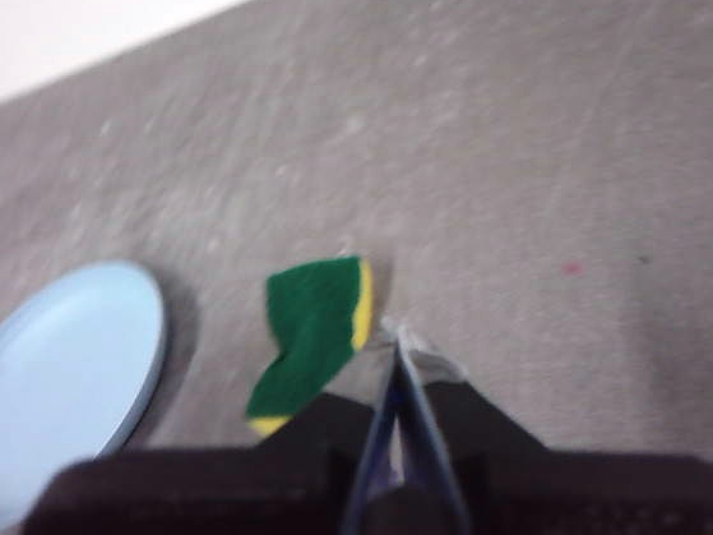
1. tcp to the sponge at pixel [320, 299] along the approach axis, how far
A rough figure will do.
19 cm
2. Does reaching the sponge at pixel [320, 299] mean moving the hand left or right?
left
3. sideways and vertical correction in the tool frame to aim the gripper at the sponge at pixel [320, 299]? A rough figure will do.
left by 5 cm, down by 9 cm
